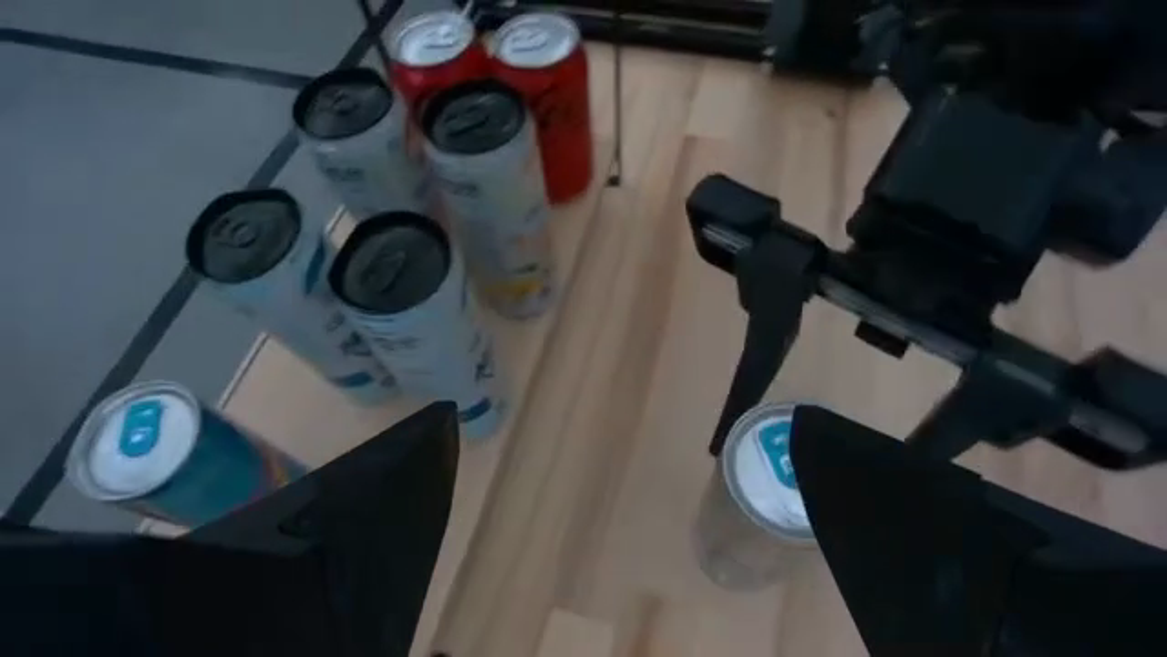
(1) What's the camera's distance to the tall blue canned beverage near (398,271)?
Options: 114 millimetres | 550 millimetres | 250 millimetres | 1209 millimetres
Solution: 250 millimetres
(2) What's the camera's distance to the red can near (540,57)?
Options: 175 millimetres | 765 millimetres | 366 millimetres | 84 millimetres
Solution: 366 millimetres
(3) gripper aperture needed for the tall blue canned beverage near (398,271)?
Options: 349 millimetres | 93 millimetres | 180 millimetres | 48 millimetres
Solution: 48 millimetres
